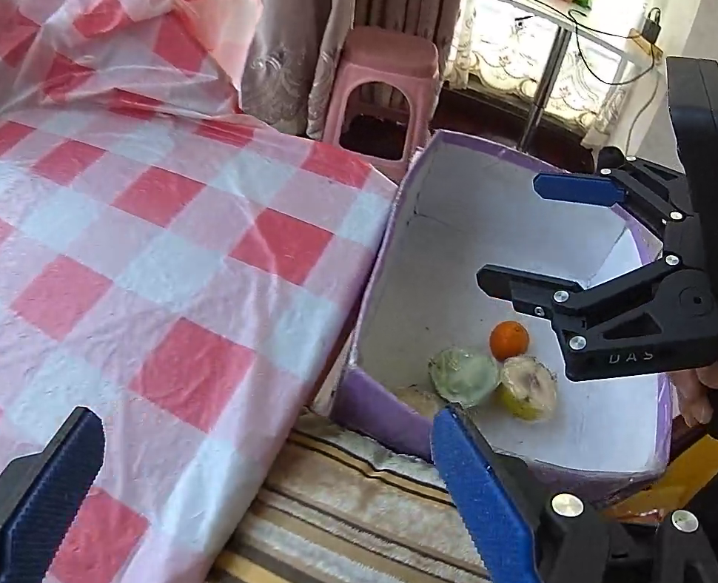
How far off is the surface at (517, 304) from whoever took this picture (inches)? Roughly 8.1 inches.
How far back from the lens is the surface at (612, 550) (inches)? Estimated at 2.4 inches.
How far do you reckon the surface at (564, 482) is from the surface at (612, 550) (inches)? The distance is about 8.2 inches.
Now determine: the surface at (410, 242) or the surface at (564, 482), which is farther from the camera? The surface at (410, 242) is farther.
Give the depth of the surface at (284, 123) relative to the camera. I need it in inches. 49.5 inches or so.
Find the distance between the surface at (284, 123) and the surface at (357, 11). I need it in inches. I'd say 22.3 inches.
